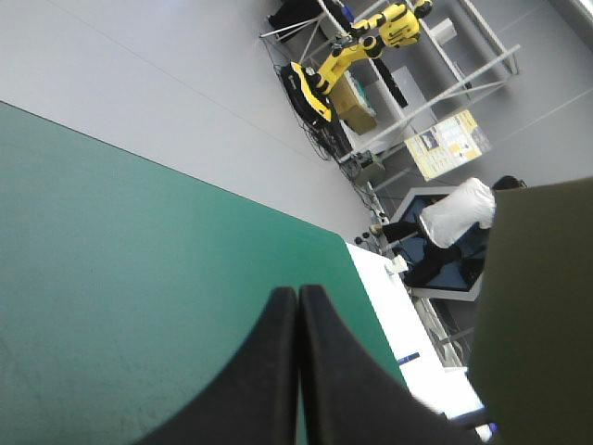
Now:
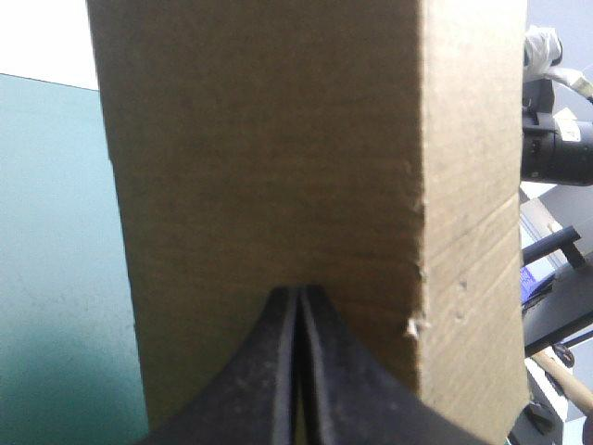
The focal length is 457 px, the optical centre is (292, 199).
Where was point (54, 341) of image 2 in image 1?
[137, 409]
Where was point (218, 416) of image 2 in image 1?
on the gripper
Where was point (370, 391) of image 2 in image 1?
on the gripper
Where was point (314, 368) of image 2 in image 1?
on the gripper
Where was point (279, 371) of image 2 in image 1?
on the gripper
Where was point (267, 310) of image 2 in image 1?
on the gripper
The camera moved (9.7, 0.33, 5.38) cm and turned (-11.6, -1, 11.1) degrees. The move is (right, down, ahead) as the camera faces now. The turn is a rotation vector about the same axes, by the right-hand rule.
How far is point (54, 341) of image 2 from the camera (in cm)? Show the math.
In image 1: (137, 409)
Lens distortion: small
Without the rotation = (137, 409) rotated by (11.6, 1, -11.1) degrees = (188, 327)
Shift in x = 188 - 54 = 134 px
Pixels from centre = 188 - 292 = -104 px
Depth = (focal length * move right - pixels from centre * move ahead) / shift = (457 * 9.7 - (-104) * 5.38) / 134 = (4432.9 - (-559.52)) / 134 = 4992.42 / 134 = 37.3 cm
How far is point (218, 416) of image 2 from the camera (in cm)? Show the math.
In image 1: it moves with the camera, so can't triangulate
Estimated depth: about 6.5 cm
